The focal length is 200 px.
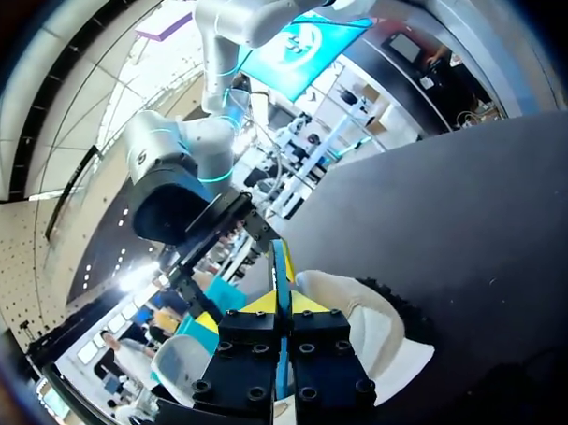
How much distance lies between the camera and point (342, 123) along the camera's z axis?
2.114m

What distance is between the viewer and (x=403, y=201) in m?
0.274

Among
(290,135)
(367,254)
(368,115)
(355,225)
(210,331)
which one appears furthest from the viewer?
(290,135)

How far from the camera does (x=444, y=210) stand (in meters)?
0.182

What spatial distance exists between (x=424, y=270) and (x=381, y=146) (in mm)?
1489

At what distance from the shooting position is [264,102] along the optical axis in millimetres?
4783

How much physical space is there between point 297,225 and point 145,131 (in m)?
0.644

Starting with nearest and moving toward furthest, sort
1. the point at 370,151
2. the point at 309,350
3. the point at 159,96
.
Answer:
the point at 309,350 → the point at 370,151 → the point at 159,96

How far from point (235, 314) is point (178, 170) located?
16.9 centimetres

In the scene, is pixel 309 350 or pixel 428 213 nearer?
pixel 309 350

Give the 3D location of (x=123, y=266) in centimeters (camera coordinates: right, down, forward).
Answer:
(-573.2, 191.0, 517.2)

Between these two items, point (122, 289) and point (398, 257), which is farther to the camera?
point (122, 289)

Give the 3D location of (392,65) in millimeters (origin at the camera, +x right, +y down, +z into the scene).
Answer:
(919, -1257, 1145)

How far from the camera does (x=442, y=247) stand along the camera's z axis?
157 millimetres

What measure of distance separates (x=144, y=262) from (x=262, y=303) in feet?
25.223

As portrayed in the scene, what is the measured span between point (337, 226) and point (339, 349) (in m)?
0.398

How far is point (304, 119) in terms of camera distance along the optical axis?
2.697 m

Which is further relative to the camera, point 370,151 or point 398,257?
point 370,151

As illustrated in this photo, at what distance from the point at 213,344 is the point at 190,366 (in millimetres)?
332

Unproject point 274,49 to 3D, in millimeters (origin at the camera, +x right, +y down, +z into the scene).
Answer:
(-68, -1168, 1053)

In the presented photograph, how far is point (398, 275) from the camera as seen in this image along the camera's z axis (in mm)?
193

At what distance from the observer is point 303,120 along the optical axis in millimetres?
2730

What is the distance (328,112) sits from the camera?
12.284ft
